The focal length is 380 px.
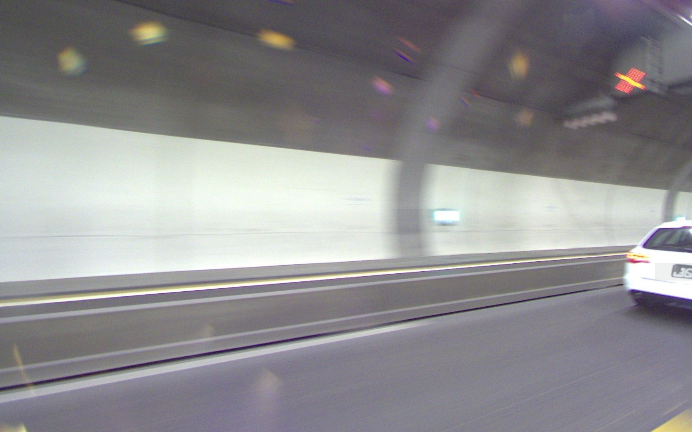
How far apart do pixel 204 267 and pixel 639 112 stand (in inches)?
707

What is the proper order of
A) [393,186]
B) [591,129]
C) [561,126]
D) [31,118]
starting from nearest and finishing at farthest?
[31,118] < [393,186] < [561,126] < [591,129]

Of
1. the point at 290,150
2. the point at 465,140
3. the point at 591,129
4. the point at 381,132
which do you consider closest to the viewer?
the point at 290,150

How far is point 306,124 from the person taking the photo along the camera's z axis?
981cm

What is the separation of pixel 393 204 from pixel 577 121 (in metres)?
7.25

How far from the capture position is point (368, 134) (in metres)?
10.8

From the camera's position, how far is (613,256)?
5059 mm

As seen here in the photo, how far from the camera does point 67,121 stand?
739 cm

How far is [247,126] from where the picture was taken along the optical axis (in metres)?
9.16

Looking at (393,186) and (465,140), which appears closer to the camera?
(393,186)

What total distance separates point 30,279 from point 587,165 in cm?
1973

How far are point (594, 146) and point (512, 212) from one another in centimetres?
508

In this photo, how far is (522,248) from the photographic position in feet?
49.6

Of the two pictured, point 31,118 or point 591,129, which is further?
point 591,129

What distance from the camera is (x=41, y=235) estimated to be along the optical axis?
7.40 m

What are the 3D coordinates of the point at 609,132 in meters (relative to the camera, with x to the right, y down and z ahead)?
(11.17, -3.42, 16.10)

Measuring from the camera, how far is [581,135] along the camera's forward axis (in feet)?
51.1

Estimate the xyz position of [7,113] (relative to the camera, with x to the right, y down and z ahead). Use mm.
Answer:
(-6235, -1807, 6916)

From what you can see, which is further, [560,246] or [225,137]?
[560,246]

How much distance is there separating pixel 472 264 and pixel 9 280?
10.6 meters

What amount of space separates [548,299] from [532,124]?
8.93 meters

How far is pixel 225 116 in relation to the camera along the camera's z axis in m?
8.80

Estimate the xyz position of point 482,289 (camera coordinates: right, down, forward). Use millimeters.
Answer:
(2212, 1145, 6153)
